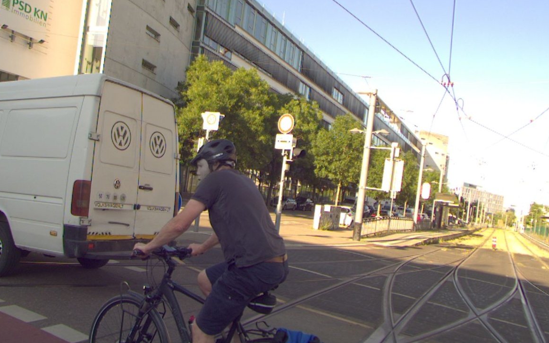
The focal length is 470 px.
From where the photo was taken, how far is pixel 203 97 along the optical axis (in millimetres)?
31172

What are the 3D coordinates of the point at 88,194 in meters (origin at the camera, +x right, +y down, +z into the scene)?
(-2.06, 0.24, 4.95)

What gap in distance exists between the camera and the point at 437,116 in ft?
68.0

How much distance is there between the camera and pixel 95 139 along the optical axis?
5058 millimetres

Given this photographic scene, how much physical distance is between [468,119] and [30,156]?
718 inches

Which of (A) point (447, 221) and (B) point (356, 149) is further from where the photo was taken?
(A) point (447, 221)

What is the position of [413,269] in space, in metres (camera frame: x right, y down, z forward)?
(3.94, 2.71, 13.84)

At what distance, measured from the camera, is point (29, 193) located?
5338 mm

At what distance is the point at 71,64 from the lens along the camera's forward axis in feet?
111

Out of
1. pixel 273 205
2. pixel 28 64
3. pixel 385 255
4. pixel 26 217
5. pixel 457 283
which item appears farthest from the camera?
pixel 28 64

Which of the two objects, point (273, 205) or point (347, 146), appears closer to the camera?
point (273, 205)

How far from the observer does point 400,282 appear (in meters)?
10.8

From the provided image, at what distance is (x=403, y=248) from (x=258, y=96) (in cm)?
1787

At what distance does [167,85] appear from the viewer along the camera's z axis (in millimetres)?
38015

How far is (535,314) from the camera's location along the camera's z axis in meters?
9.15

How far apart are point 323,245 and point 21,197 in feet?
42.7

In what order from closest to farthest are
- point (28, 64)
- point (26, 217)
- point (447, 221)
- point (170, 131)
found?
point (26, 217) → point (170, 131) → point (28, 64) → point (447, 221)

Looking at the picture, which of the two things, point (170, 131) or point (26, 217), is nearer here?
point (26, 217)

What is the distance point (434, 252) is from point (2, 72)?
2793 centimetres

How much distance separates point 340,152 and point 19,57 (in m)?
22.5

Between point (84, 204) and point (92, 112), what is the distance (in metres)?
1.03

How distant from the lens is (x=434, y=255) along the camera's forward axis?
2004cm

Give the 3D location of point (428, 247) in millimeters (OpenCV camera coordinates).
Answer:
(7803, 3782, 24866)
